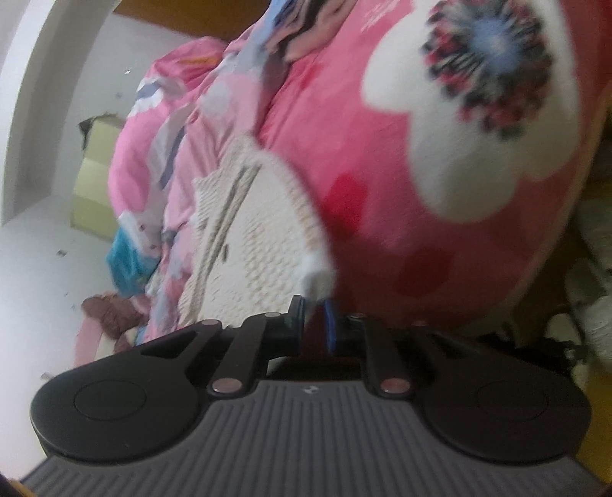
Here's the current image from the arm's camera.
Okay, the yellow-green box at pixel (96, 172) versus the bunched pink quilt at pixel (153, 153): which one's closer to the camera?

the bunched pink quilt

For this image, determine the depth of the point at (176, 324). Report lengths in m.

0.961 m

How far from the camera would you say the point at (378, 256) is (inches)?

7.7 in

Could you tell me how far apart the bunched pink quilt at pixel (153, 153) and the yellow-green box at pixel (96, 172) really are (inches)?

73.3 in

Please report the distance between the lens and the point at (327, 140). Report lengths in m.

0.256 m

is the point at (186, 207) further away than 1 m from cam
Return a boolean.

false

